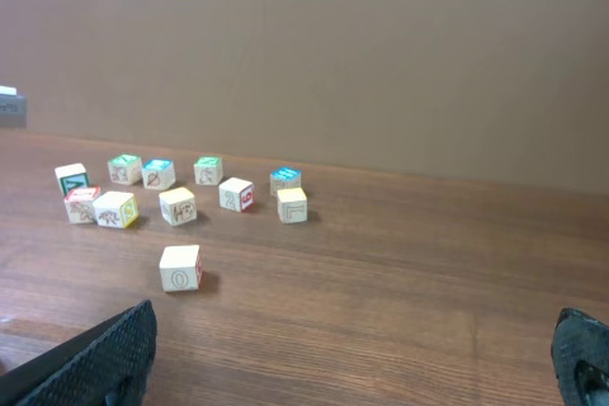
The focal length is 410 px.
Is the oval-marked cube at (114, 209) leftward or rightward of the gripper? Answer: From what I can see, left.
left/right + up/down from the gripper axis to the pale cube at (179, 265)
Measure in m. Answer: It's 0.155 m to the left and 0.149 m down.
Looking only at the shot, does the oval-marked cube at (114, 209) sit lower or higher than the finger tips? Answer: The oval-marked cube at (114, 209) is higher in the shot.
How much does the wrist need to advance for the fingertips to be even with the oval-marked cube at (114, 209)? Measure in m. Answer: About 0.317 m, forward only.
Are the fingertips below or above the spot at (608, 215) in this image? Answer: The fingertips appear below the spot at (608, 215) in the image.
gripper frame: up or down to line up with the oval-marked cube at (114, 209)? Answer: It's down in the gripper's frame.
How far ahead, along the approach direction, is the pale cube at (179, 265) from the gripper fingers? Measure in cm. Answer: I'd say 22.1 cm.
